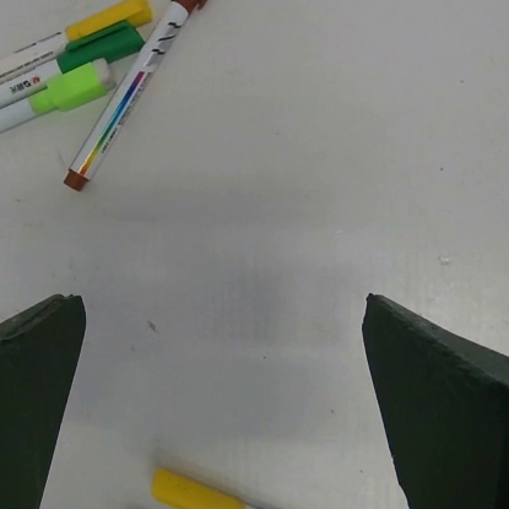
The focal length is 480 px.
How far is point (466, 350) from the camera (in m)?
0.10
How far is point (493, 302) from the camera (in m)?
0.21
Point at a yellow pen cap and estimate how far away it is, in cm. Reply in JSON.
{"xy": [134, 10], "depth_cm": 22.3}
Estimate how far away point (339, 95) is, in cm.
22.3
